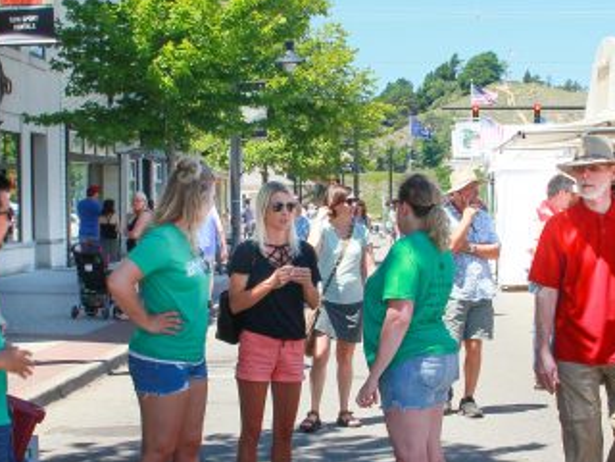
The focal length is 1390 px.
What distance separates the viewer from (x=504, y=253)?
84.3 feet

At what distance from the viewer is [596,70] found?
17.8 metres

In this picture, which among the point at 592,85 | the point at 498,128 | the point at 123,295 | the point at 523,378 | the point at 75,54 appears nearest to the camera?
the point at 123,295

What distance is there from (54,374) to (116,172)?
26.7 m

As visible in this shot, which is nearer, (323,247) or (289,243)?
(289,243)

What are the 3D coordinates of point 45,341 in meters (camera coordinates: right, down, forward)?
(-2.93, 1.23, 15.43)

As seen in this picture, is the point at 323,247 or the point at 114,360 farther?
the point at 114,360

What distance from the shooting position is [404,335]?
5870 mm

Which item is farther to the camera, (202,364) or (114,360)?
(114,360)

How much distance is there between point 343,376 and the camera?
991 cm

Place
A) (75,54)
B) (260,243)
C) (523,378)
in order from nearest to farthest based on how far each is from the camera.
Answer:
1. (260,243)
2. (523,378)
3. (75,54)

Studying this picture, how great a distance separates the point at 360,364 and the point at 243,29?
34.9ft

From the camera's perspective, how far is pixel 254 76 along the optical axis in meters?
26.2

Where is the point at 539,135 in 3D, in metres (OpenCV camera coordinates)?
(3.39, -1.39, 20.34)

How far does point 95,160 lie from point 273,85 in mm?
8597

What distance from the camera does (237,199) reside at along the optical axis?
31.7 metres

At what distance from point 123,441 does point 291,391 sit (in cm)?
319

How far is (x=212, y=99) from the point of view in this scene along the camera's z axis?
2418 centimetres

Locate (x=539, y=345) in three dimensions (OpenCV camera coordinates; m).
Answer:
(1.06, 0.52, 6.32)

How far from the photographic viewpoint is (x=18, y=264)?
28415 mm

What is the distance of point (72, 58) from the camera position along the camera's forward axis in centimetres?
2430

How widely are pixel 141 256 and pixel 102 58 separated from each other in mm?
18582

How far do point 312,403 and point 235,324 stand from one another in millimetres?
3611
